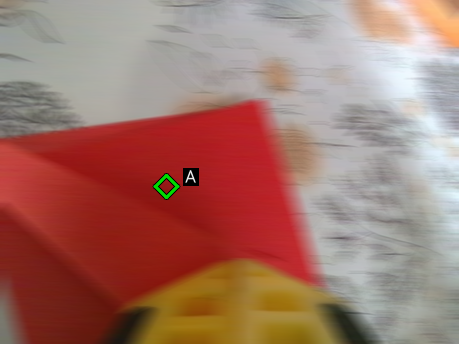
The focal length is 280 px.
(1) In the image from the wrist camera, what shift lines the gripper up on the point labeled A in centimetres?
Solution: left: 2 cm / up: 3 cm
